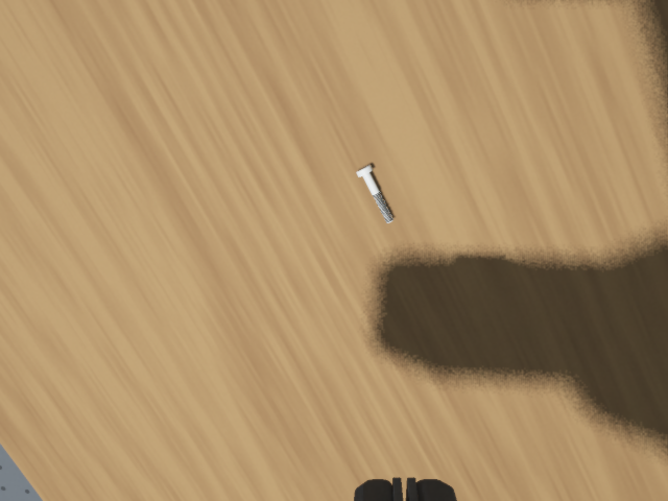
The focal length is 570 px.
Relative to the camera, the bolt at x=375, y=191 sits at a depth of 19.9cm.
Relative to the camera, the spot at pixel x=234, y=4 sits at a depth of 19.0cm.
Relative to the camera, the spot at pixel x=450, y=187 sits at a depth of 20.0cm.
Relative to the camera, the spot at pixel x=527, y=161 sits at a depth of 19.4cm.
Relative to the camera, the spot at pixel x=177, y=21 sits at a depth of 19.3cm.
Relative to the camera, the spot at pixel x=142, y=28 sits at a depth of 19.5cm.
